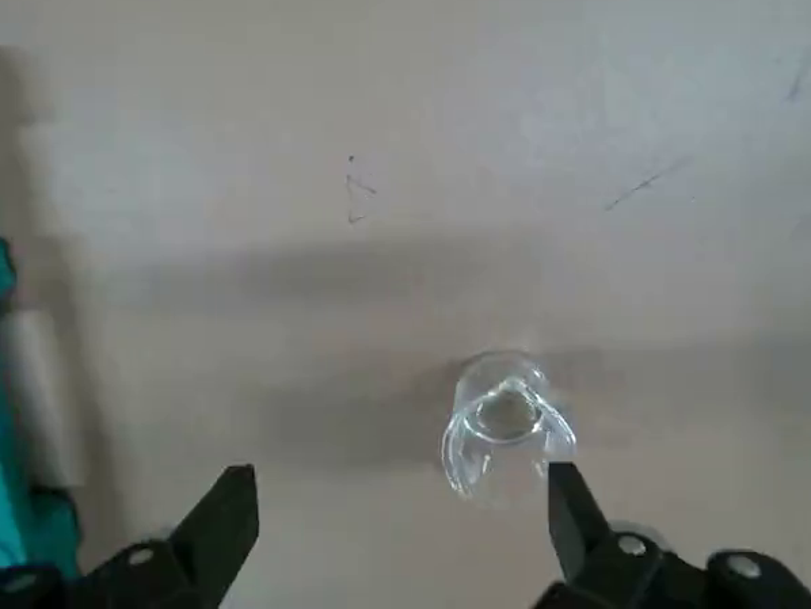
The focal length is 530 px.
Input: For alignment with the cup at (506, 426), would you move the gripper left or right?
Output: right
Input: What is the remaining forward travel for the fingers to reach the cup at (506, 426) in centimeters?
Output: 9.9 centimeters
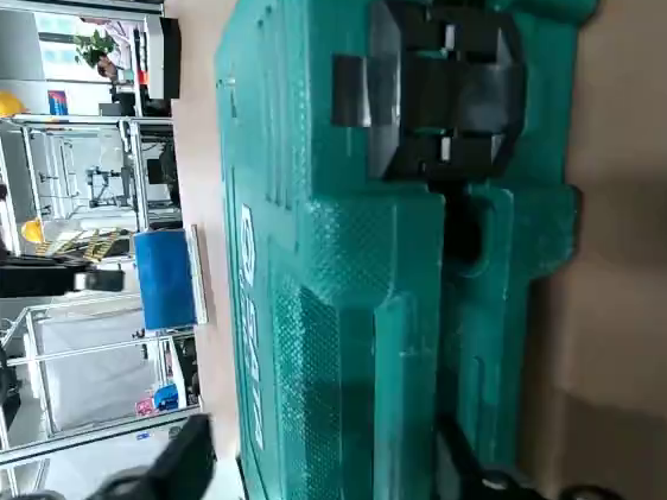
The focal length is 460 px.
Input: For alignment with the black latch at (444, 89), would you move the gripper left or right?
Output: right
